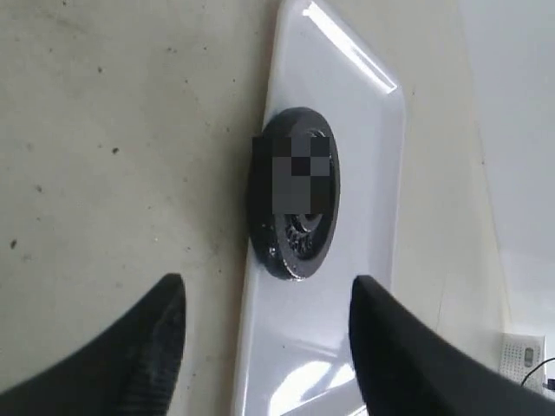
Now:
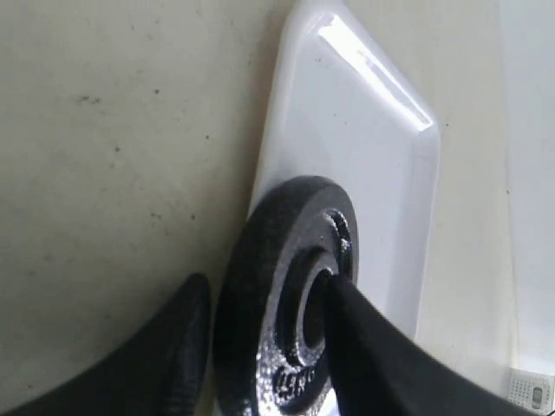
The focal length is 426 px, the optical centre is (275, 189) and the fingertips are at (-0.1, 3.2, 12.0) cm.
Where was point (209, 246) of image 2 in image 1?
[238, 150]
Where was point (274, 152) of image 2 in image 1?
[276, 91]
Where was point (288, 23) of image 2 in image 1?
[281, 6]
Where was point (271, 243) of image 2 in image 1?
[276, 146]
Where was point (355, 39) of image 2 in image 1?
[330, 19]
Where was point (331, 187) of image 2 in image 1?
[313, 114]
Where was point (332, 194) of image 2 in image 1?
[314, 118]
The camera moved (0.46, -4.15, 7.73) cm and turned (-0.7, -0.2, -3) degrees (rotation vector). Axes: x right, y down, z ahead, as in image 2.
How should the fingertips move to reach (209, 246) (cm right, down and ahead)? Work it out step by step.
In image 1: (238, 150)
Lens distortion: small
Without the rotation = (238, 150) rotated by (0.7, 0.2, 3) degrees = (242, 143)
Parallax in y = 143 − 246 = -103 px
Pixels from centre = 143 − 189 = -46 px
Depth = (focal length × move down − pixels from centre × move ahead) / parallax = (426 × (-4.15) − (-46) × 7.73) / (-103) = (-1767.9 − (-355.58)) / (-103) = -1412.32 / (-103) = 13.7 cm
Right of the camera = (x − centre x) × depth / focal length = (209 − 275) × 13.7 / 426 = -2.1 cm
Down from the camera = (y − centre y) × depth / focal length = (246 − 189) × 13.7 / 426 = 1.8 cm
Offset = (right, down, depth) − fingertips = (-2.1, 1.8, 13.7) − (-0.1, 3.2, 12.0) = (-2.0, -1.4, 1.7) cm
Between the fingers? no
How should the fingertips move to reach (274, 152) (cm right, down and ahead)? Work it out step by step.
In image 1: (276, 91)
Lens distortion: small
Without the rotation = (276, 91) rotated by (0.7, 0.2, 3) degrees = (283, 86)
Parallax in y = 86 − 152 = -66 px
Pixels from centre = 86 − 189 = -103 px
Depth = (focal length × move down − pixels from centre × move ahead) / parallax = (426 × (-4.15) − (-103) × 7.73) / (-66) = (-1767.9 − (-796.19)) / (-66) = -971.71 / (-66) = 14.7 cm
Right of the camera = (x − centre x) × depth / focal length = (274 − 275) × 14.7 / 426 = 0.0 cm
Down from the camera = (y − centre y) × depth / focal length = (152 − 189) × 14.7 / 426 = -1.3 cm
Offset = (right, down, depth) − fingertips = (0.0, -1.3, 14.7) − (-0.1, 3.2, 12.0) = (0.1, -4.5, 2.7) cm
Between the fingers? no
